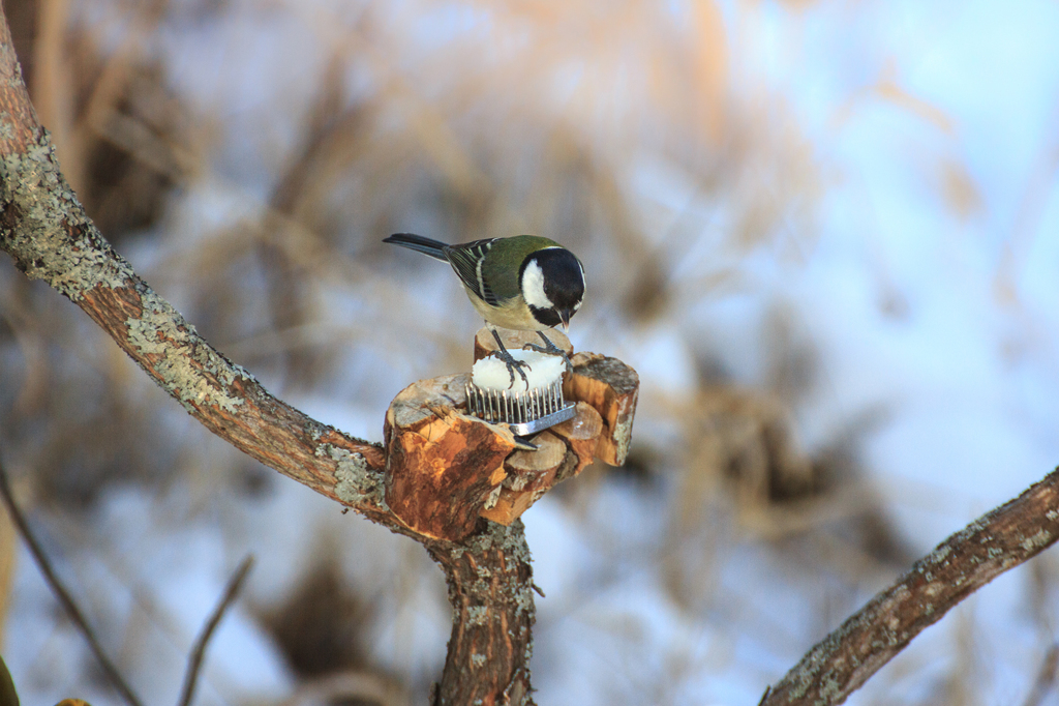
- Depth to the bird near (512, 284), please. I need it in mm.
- Looks like 640 mm.
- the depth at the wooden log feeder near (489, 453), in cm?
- Depth: 48.1 cm.
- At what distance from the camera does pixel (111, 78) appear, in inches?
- Its depth is about 35.7 in.
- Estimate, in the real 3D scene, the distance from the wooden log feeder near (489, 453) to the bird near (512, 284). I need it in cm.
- The distance is about 18.2 cm.
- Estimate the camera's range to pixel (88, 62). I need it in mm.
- It's roughly 905 mm from the lens.
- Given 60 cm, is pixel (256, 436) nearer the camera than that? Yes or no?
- yes
